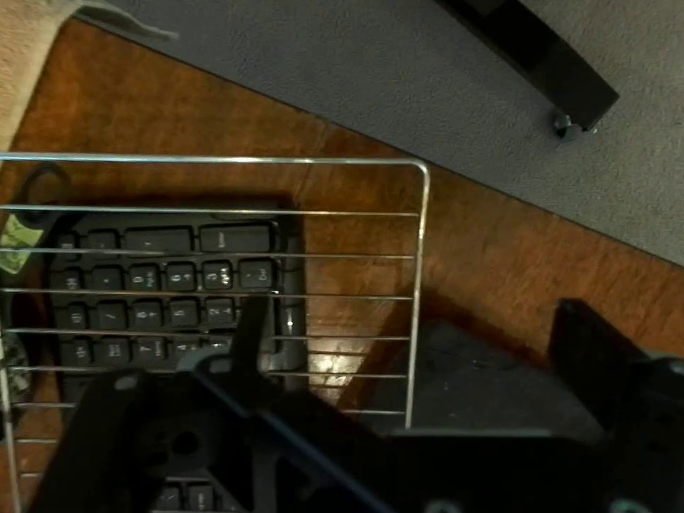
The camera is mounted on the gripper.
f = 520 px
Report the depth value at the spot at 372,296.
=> Approximately 0.293 meters
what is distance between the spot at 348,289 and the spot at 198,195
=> Approximately 0.098 meters
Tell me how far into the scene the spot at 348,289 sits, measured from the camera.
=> Approximately 0.292 meters
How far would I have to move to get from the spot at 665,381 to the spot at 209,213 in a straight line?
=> Approximately 0.210 meters
